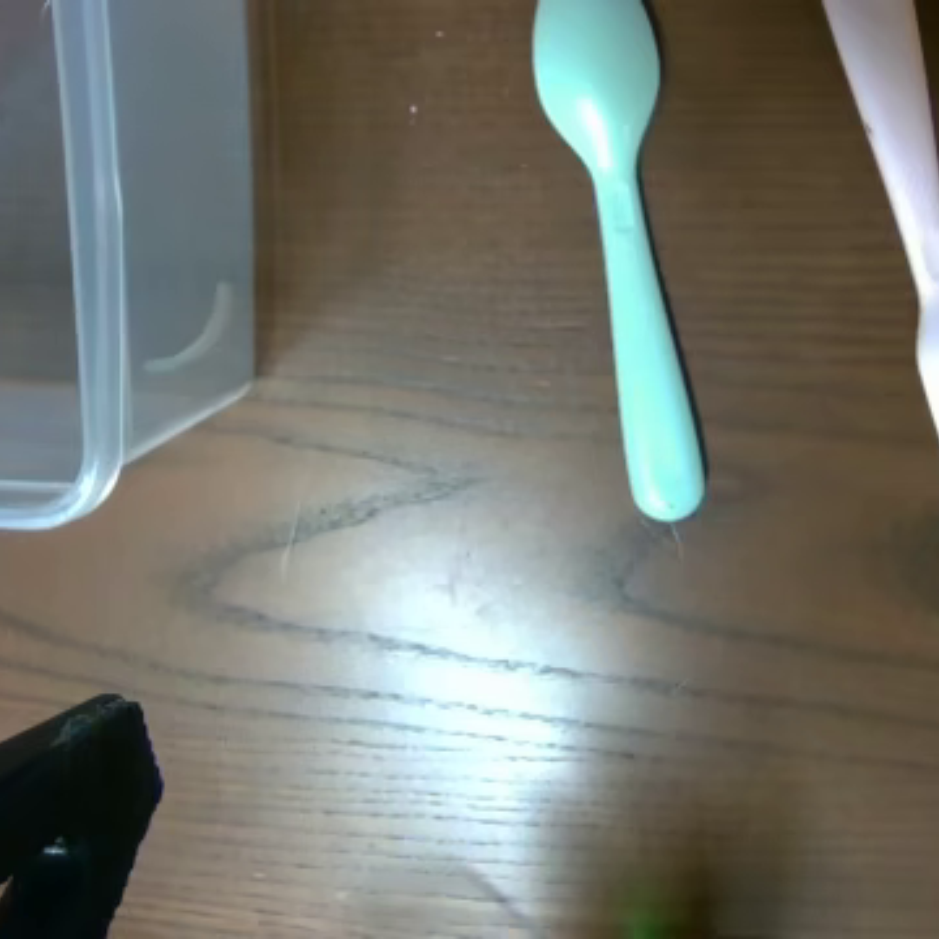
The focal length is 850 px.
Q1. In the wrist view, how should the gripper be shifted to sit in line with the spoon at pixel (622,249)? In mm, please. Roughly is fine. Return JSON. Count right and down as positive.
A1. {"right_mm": 22, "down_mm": -27}

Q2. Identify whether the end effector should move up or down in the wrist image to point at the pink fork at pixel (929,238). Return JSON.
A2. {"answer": "up"}

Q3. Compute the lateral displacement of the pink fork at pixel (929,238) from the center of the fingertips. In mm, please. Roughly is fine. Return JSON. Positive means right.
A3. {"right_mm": 105}

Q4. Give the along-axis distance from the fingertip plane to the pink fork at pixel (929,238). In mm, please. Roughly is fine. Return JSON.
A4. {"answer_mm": 166}

